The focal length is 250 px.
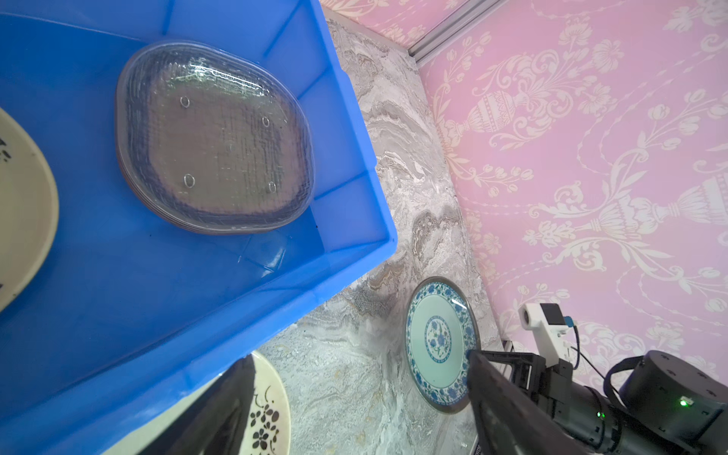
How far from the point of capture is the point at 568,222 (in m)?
0.54

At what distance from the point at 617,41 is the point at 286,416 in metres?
0.72

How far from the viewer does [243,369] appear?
0.287ft

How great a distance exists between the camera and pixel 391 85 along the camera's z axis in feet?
1.65

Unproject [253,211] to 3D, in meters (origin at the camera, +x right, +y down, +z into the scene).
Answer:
(-0.090, -0.010, 0.215)

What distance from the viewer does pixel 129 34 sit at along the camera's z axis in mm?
199

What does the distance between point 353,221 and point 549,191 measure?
50.8 centimetres

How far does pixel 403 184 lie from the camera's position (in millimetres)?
455

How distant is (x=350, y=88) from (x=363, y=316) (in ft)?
0.80

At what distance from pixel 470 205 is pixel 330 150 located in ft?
1.67

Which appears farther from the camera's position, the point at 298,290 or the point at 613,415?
the point at 613,415

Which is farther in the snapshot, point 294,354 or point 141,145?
point 294,354

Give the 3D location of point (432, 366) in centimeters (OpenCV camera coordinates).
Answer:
(9.3, 17.6, 33.5)

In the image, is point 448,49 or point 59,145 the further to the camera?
point 448,49

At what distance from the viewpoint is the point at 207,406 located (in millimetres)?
70

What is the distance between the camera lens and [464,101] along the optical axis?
61.4 centimetres

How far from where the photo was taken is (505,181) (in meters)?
0.59

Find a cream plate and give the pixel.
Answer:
(19, 205)
